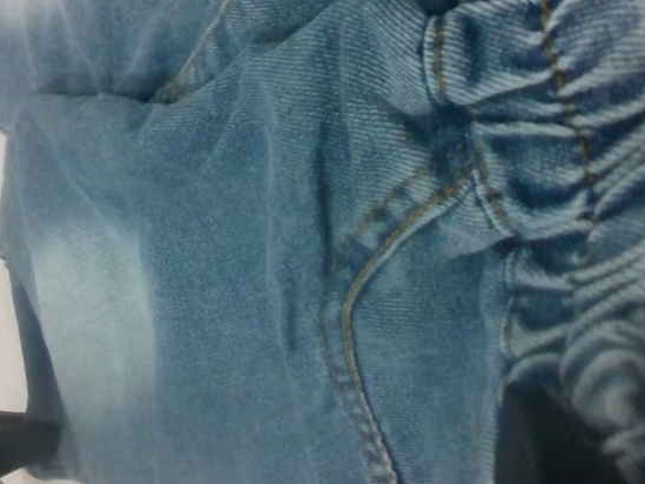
In this picture, how far from the camera is the spot at pixel [168, 60]? 254 millimetres
Depth estimate for the spot at pixel [165, 66], please. 256 millimetres
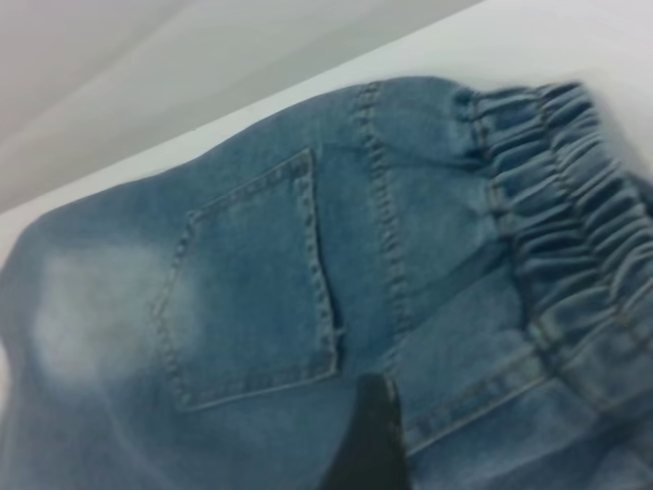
In this picture, how far from the camera is the spot at pixel [648, 174]? 254 millimetres
Depth estimate for the spot at pixel [111, 104], please. 528 millimetres
